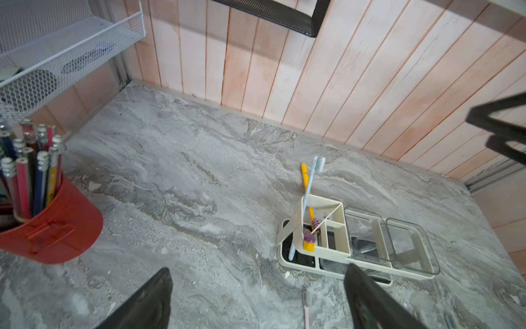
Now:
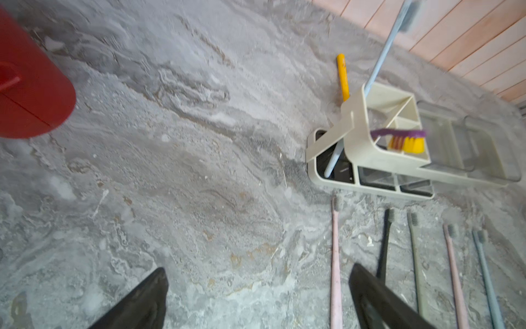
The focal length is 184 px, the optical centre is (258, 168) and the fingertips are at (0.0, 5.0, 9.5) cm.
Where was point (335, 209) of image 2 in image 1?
[305, 303]
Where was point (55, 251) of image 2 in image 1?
out of view
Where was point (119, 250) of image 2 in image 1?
out of view
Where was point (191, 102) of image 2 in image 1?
[186, 217]
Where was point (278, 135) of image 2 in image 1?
[254, 237]
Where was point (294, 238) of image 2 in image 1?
out of view
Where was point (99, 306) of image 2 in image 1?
out of view
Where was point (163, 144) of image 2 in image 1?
[162, 256]
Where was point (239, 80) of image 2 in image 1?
[224, 194]
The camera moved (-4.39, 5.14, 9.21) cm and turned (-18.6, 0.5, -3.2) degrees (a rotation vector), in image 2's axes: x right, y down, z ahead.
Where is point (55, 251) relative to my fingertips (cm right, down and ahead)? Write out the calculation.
Match in image 1: out of view, so can't triangulate
Depth ≈ 17.7 cm
Right of the camera ≈ -19.6 cm
Down from the camera ≈ 7.5 cm
Offset = (right, down, depth) - fingertips = (-19.6, 7.5, 17.7) - (0.0, 5.0, 9.5) = (-19.6, 2.5, 8.2) cm
If I closed now, would that point be between the fingertips? no
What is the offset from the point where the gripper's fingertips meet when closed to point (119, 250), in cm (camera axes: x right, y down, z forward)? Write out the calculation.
Match in image 1: out of view, so can't triangulate
Depth ≈ 19.1 cm
Right of the camera ≈ -14.4 cm
Down from the camera ≈ 7.9 cm
Offset = (right, down, depth) - fingertips = (-14.4, 7.9, 19.1) - (0.0, 5.0, 9.5) = (-14.4, 2.9, 9.6) cm
If I closed now, would that point be between the fingertips? no
